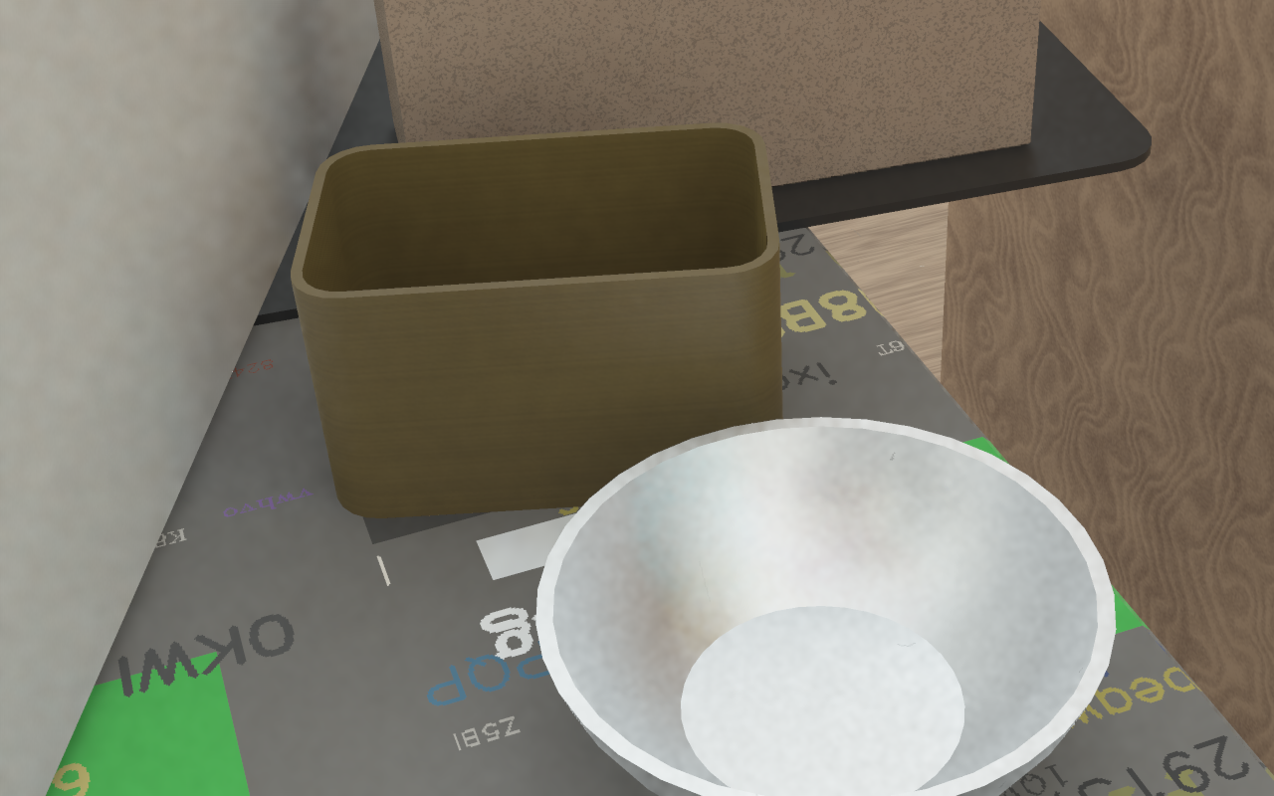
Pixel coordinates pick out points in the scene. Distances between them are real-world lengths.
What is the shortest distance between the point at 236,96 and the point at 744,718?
0.672 ft

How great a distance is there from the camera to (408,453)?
38.1 centimetres

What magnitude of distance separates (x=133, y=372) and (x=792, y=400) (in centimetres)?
14.6

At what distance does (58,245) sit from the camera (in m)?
0.336

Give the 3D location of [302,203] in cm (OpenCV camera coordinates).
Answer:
(-9.1, -5.3, 49.2)

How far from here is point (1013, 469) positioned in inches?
13.42

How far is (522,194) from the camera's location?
0.413 metres

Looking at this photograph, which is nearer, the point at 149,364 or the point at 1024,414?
the point at 149,364

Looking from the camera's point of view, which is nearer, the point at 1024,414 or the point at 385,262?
the point at 385,262

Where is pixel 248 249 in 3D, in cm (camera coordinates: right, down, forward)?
(-9.6, -3.7, 44.6)

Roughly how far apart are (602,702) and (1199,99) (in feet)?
2.144

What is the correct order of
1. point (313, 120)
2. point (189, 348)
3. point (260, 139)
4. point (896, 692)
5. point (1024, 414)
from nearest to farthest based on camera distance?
point (896, 692) < point (189, 348) < point (260, 139) < point (313, 120) < point (1024, 414)

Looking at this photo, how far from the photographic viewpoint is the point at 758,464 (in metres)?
0.357

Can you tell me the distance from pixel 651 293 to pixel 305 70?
0.180 meters

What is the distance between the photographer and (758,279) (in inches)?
14.11

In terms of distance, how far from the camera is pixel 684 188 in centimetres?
41.2

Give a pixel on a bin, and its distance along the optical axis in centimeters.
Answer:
[543, 348], 36.5 centimeters

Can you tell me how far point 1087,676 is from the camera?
0.297 metres
